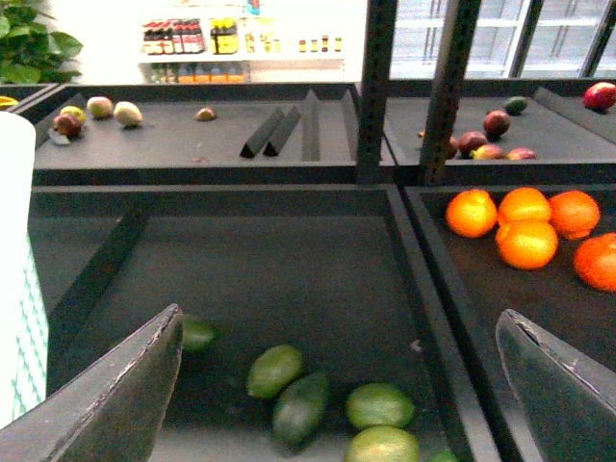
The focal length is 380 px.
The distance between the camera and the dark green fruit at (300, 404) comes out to 45.6 centimeters.
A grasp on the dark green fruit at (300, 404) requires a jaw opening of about 5.7 centimeters.
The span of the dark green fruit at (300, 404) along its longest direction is 9.3 centimeters.
